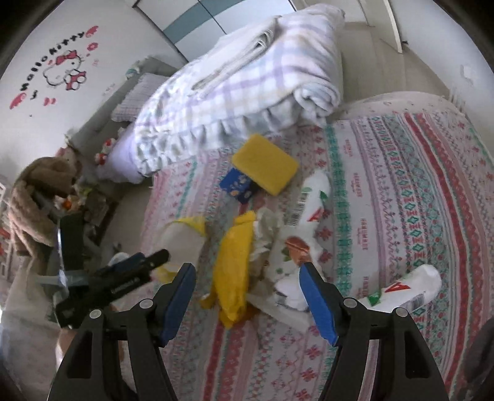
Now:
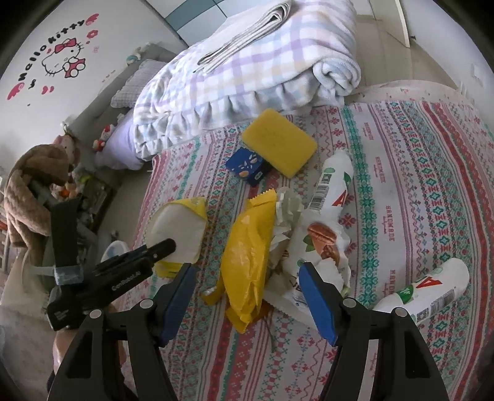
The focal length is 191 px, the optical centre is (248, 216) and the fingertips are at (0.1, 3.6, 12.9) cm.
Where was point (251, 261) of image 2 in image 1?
[237, 269]
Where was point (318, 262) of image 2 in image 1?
[294, 270]
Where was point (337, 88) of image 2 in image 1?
[317, 110]
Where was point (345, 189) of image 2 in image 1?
[321, 206]
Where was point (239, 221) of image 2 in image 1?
[227, 237]
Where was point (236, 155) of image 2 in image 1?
[228, 175]
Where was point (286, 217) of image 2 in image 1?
[266, 233]
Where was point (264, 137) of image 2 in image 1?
[251, 160]
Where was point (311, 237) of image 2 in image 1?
[288, 249]
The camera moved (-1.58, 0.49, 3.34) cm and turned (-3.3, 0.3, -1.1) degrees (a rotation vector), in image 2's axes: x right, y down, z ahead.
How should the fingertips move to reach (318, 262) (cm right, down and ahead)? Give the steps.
Match in image 1: (294, 270)
Lens distortion: too large to triangulate
Depth ~ 15.9 cm
Right of the camera ~ 6.3 cm
Down from the camera ~ 4.0 cm
Offset = (right, down, depth) - fingertips = (6.3, 4.0, 15.9) - (0.1, 3.6, 12.9) = (6.2, 0.4, 3.0) cm
Between the fingers? no
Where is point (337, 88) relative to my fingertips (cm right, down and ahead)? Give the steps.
Match in image 1: (317, 110)
Lens distortion: too large to triangulate
Depth ~ 19.3 cm
Right of the camera ~ 11.9 cm
Down from the camera ~ -17.2 cm
Offset = (right, down, depth) - fingertips = (11.9, -17.2, 19.3) - (0.1, 3.6, 12.9) = (11.8, -20.8, 6.4) cm
Between the fingers? no
